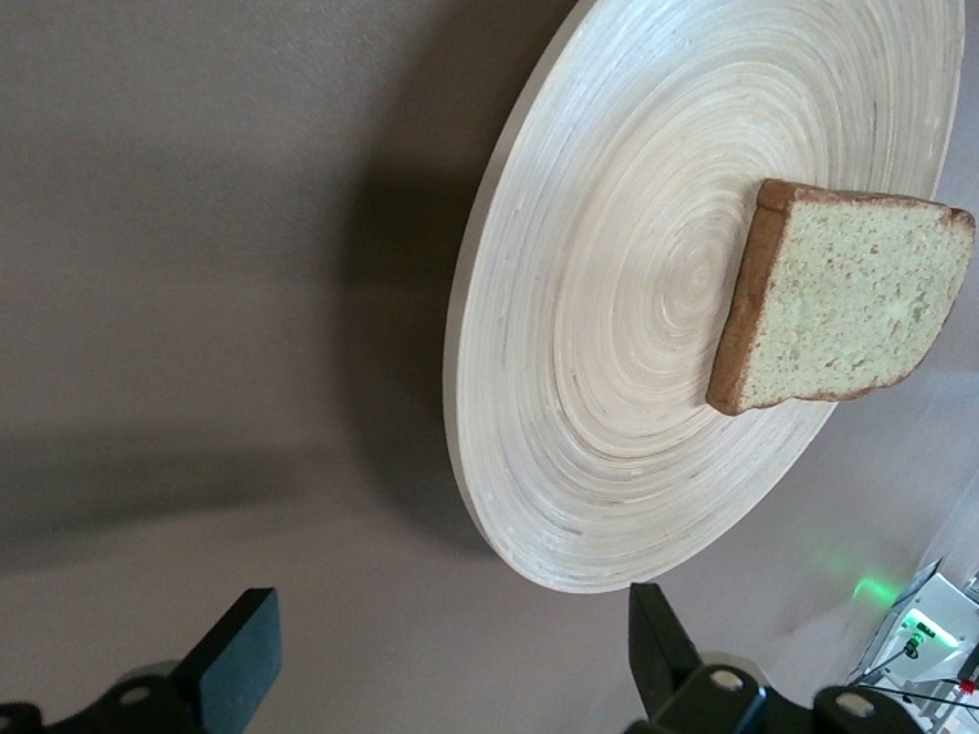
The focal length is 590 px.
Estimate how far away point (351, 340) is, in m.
0.193
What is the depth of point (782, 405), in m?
0.345
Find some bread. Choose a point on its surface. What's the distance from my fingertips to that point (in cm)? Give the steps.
Where the fingertips would meet: at (457, 597), depth: about 16.4 cm
Bread: at (851, 276), depth: about 29.2 cm
Ahead = object depth - fingertip depth = 29.2 - 16.4 = 12.8 cm
Right of the fingertips: about 18.8 cm
Down from the fingertips: about -11.1 cm
Distance = sqrt(ahead^2 + right^2 + down^2) = sqrt(12.8^2 + 18.8^2 + (-11.1)^2) = 25.3 cm
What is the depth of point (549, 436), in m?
0.243
